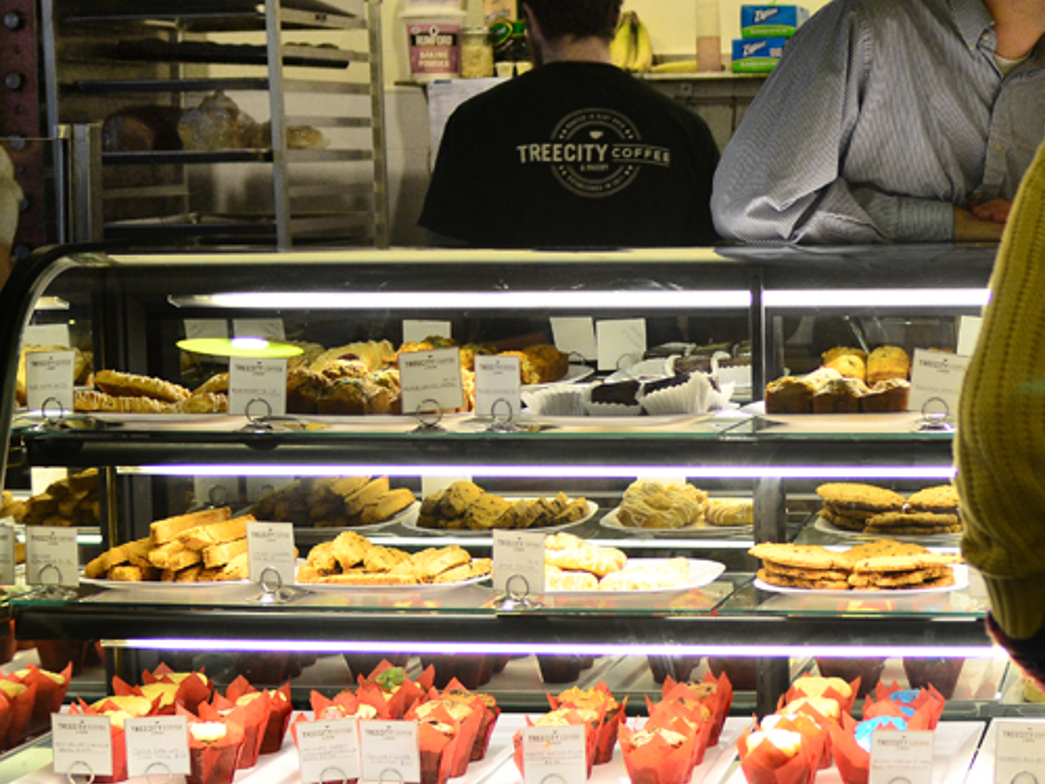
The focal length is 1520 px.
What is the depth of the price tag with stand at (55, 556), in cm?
268.8
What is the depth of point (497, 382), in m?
2.561
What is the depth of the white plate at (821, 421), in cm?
246.9
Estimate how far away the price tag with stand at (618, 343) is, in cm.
258.7
